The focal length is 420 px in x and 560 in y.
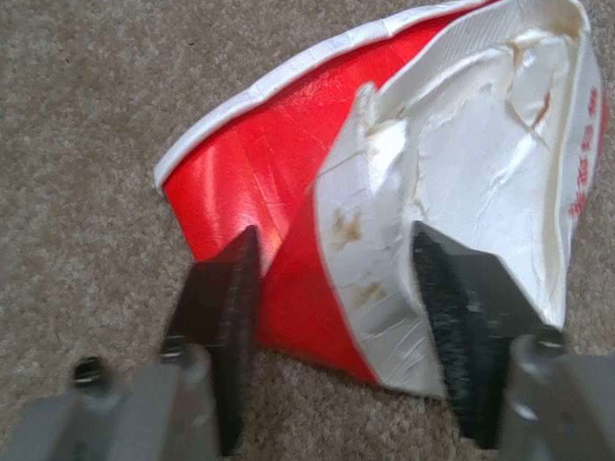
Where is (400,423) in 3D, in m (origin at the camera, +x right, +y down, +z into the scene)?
(0.037, 0.058, 0.168)

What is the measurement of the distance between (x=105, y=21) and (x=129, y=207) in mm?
84

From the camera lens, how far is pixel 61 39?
215 millimetres

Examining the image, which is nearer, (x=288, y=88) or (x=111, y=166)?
(x=288, y=88)

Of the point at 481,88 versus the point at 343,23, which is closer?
the point at 481,88

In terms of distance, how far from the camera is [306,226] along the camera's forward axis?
13.5cm

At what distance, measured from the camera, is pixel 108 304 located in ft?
0.579

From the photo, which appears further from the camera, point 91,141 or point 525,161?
point 91,141

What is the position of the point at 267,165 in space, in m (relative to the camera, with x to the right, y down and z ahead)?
(-0.015, -0.018, 0.156)

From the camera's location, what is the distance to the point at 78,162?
0.196m

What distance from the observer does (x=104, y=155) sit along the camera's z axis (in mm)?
196

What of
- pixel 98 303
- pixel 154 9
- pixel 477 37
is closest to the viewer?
pixel 477 37

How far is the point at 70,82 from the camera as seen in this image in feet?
0.688

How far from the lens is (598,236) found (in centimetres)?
18.9

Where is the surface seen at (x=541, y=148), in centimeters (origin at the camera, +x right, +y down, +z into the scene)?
(8.1, -2.1, 14.7)

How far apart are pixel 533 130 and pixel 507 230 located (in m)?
0.028

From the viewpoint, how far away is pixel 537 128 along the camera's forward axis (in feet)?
0.486

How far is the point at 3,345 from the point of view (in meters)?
0.167

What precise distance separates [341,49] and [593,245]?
0.131 m

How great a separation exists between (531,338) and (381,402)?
96 millimetres

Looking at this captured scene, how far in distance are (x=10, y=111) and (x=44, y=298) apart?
0.246 ft

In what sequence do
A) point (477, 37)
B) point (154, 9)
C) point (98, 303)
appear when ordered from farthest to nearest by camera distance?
point (154, 9) → point (98, 303) → point (477, 37)

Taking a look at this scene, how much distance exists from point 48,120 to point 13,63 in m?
0.028
